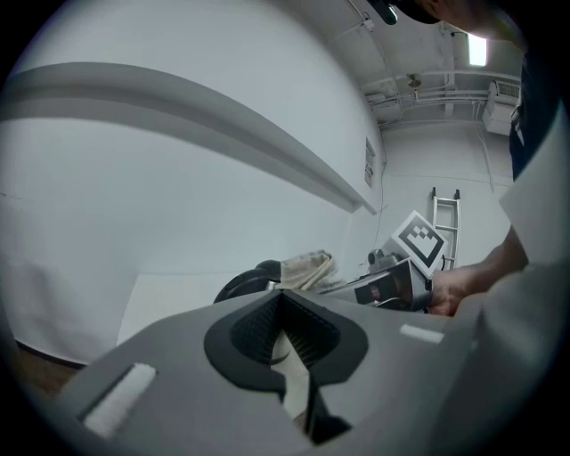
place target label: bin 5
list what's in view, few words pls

gripper, person's hand, ladder, black-and-white marker, ceiling light, white walls

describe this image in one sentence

A fisheye view over a grey gripper with black ridged fingers shows a person's hand near some items by a white wall, with a ladder and a checkered black-and-white marker behind.

Which one's further back, the spot at pixel <352, 279> or the point at <307, 268>?

the spot at pixel <352, 279>

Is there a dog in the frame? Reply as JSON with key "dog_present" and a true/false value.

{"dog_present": false}

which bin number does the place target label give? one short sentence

The label gives bin 5.

